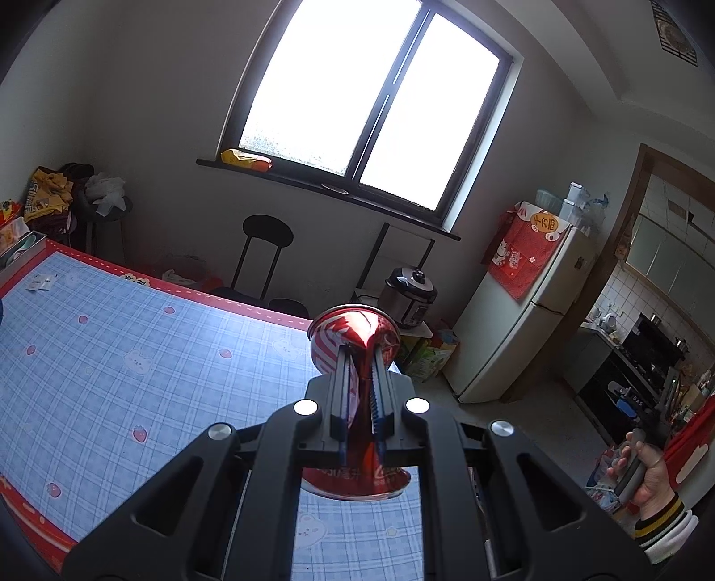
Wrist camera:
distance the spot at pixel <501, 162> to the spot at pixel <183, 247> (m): 1.972
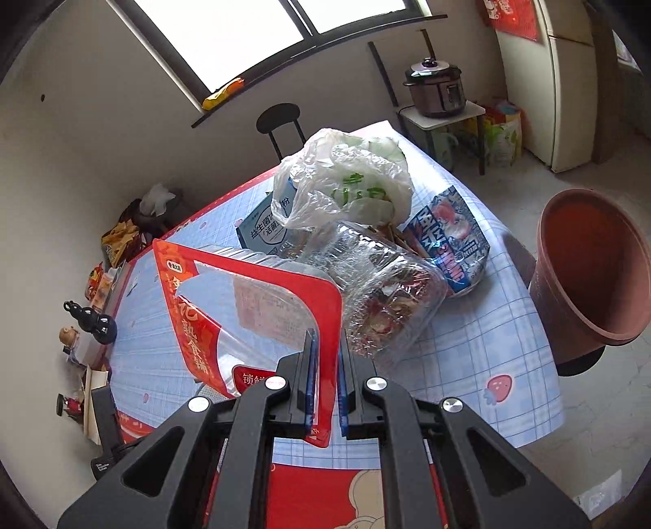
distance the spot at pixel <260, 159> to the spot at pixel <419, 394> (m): 1.457
